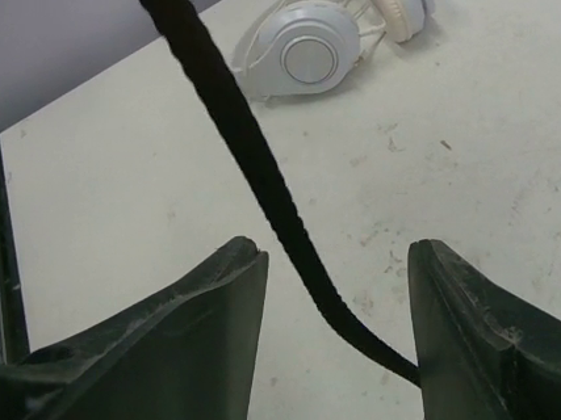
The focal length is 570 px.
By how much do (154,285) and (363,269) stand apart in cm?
16.5

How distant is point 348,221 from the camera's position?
1.357 ft

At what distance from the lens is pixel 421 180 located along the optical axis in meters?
0.41

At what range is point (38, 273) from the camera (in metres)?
0.51

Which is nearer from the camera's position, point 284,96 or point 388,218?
point 388,218

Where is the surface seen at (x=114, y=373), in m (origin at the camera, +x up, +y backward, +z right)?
(-0.018, -0.067, -0.018)

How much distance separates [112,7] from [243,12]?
16.1 cm

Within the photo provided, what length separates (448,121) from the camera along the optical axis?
1.423 feet

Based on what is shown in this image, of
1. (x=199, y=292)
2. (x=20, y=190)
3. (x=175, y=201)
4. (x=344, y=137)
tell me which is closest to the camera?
(x=199, y=292)

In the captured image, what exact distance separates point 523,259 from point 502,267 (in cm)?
1.4

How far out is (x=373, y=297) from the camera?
369 millimetres

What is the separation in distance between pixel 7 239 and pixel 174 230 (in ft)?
0.60

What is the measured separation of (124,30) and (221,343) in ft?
2.23

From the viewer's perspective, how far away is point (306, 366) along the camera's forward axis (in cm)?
35.8

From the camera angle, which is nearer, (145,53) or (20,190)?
(20,190)

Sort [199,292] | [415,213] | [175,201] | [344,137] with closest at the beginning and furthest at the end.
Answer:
1. [199,292]
2. [415,213]
3. [344,137]
4. [175,201]

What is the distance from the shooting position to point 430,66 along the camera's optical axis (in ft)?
1.58

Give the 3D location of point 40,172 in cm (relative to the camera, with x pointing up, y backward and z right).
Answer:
(3.9, -60.8, -24.2)

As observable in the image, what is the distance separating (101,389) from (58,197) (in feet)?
1.80

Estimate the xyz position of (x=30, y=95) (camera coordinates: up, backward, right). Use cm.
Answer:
(14.0, -72.1, -30.0)

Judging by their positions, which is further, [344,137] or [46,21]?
[46,21]

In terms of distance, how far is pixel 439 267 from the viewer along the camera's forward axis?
0.11 meters

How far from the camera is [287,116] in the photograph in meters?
0.51
